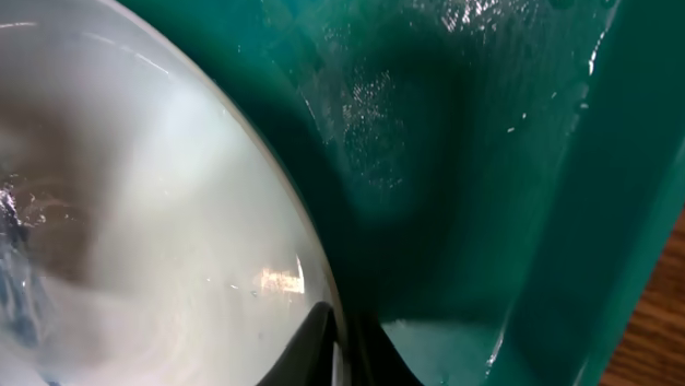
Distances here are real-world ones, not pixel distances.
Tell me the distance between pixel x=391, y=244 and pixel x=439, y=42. About 50 millimeters, straight-line.
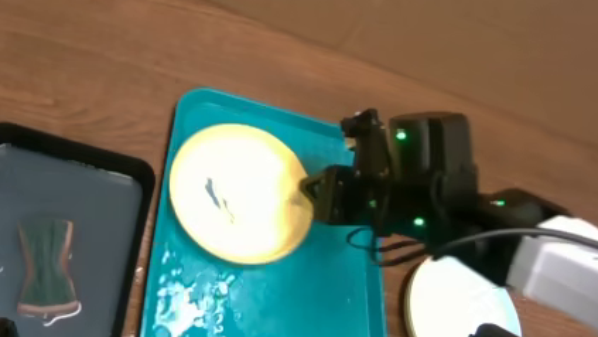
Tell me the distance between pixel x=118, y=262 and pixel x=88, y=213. About 64 millimeters, straight-line.
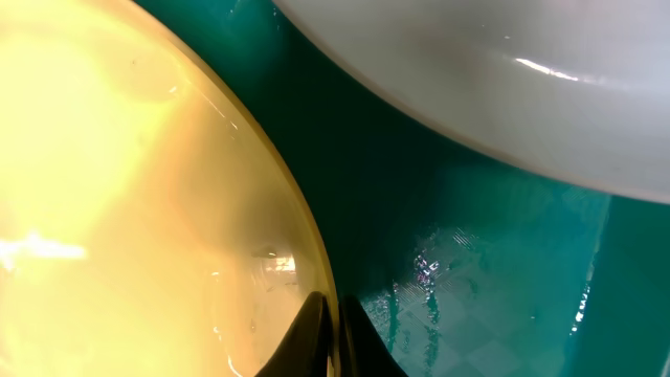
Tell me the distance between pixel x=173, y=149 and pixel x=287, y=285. About 49 millimeters, straight-line.
